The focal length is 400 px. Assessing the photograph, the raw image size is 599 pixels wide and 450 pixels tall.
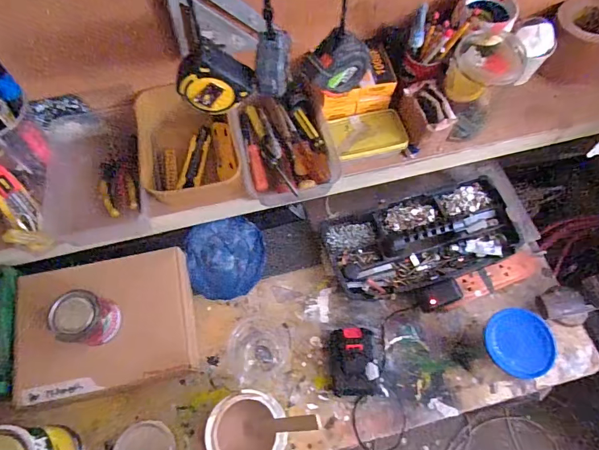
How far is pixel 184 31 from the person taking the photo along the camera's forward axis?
1.890 ft

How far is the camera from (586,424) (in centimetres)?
119.8

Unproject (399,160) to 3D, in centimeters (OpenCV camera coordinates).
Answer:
(17.6, -11.4, 71.0)

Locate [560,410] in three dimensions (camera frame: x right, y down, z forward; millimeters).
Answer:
(794, 565, 1226)

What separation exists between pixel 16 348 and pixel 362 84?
2.249 ft

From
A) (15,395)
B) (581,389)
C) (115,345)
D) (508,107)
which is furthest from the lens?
(581,389)

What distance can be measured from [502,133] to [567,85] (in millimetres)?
140

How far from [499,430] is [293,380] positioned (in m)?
0.908

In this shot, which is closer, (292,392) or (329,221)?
(292,392)

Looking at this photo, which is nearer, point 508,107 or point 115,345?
point 115,345

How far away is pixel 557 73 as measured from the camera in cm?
77.8

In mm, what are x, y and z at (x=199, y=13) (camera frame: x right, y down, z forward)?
(-142, -299, 573)

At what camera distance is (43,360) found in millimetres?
645

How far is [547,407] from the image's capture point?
1.229 meters

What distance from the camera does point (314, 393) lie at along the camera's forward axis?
672mm

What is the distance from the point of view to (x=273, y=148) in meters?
0.685

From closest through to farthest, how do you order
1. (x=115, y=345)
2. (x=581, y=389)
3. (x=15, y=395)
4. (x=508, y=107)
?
1. (x=15, y=395)
2. (x=115, y=345)
3. (x=508, y=107)
4. (x=581, y=389)

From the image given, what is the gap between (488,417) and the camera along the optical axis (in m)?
1.240

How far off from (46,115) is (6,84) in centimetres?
9.6

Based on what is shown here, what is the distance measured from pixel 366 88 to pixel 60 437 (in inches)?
27.65

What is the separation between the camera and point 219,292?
28.91 inches

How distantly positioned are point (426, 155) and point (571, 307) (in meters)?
0.364
